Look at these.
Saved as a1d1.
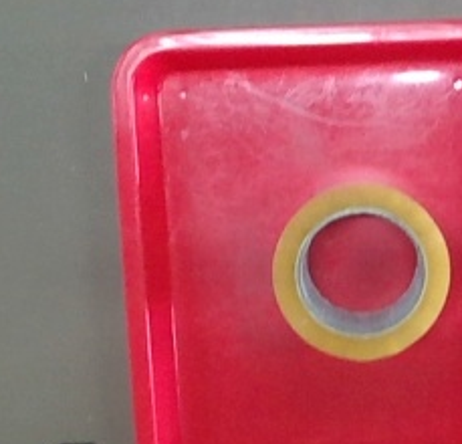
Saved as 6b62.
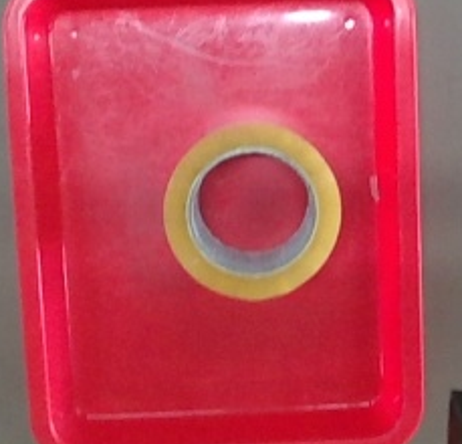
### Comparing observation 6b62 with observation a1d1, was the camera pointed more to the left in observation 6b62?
No.

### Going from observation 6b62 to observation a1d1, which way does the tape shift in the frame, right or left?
Right.

